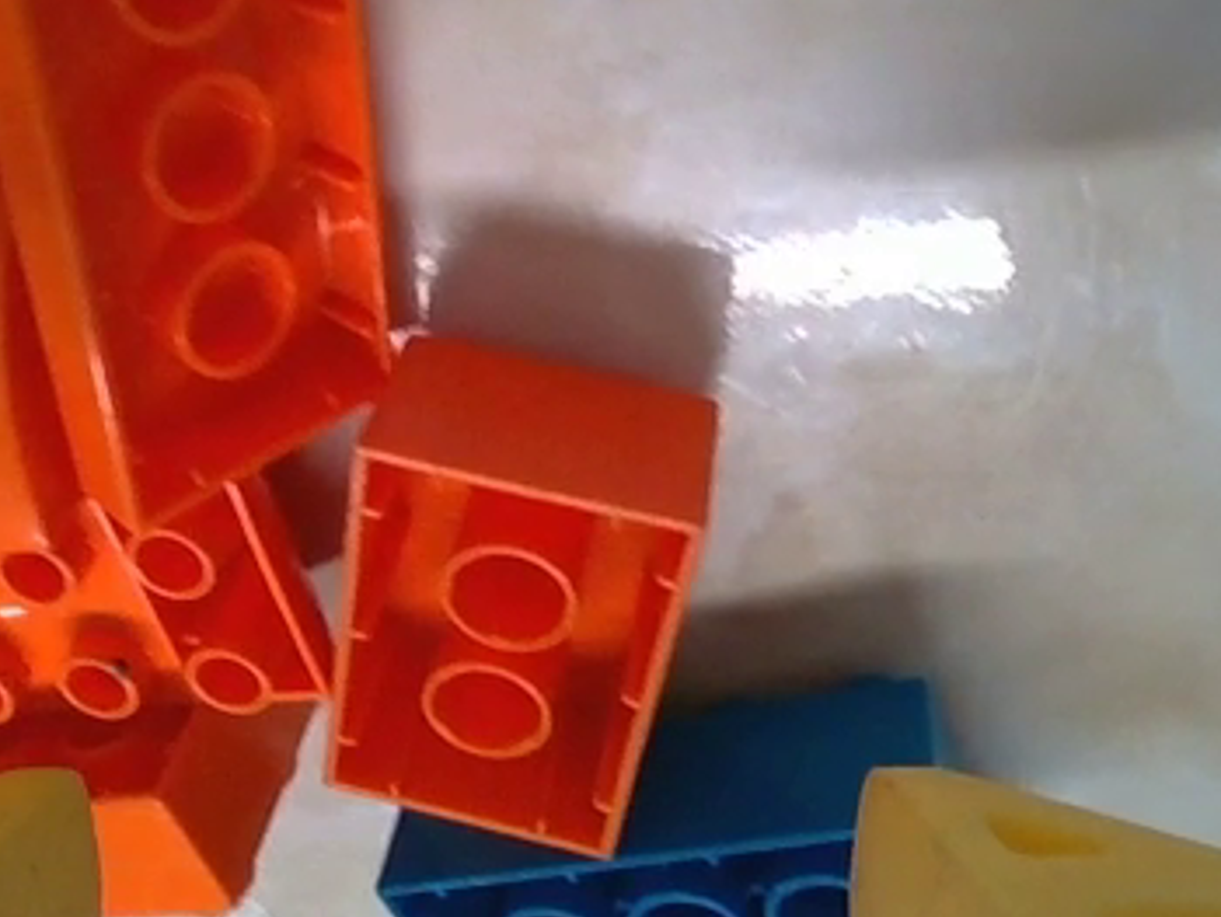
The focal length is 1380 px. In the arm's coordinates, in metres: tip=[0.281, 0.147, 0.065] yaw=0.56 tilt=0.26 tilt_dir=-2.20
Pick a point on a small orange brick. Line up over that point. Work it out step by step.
Small orange brick: at (511, 590)
Spot straight below the gripper: (567, 515)
Offset right in the image ≈ -0.005 m
Offset up in the image ≈ -0.012 m
Image right, in the arm's axes = (cos(yaw), sin(yaw)) = (cos(0.56), sin(0.56)) = (0.847, 0.531)
Image up, in the arm's axes = (-sin(yaw), cos(yaw)) = (-0.531, 0.847)
Move = offset right × image right + offset up × image up = -0.005 × (0.847, 0.531) + (-0.012) × (-0.531, 0.847) = (0.002, -0.013) m
Target = tip + move = (0.281, 0.147) + (0.002, -0.013) = (0.283, 0.134) m
Length of the move = √(0.002² + (-0.013)²) = 0.013 m
Already lined up (within 0.02 m)? 0.013 < 0.02, so yes
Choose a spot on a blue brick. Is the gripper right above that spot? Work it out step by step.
Blue brick: at (678, 911)
Spot straight below the gripper: (567, 515)
Offset right in the image ≈ 0.015 m
Offset up in the image ≈ -0.059 m
Image right, in the arm's axes = (cos(yaw), sin(yaw)) = (cos(0.56), sin(0.56)) = (0.847, 0.531)
Image up, in the arm's axes = (-sin(yaw), cos(yaw)) = (-0.531, 0.847)
Move = offset right × image right + offset up × image up = 0.015 × (0.847, 0.531) + (-0.059) × (-0.531, 0.847) = (0.044, -0.042) m
Target = tip + move = (0.281, 0.147) + (0.044, -0.042) = (0.325, 0.105) m
Length of the move = √(0.044² + (-0.042)²) = 0.061 m
Lined up (within 0.02 m)? 0.061 ≥ 0.02, so no
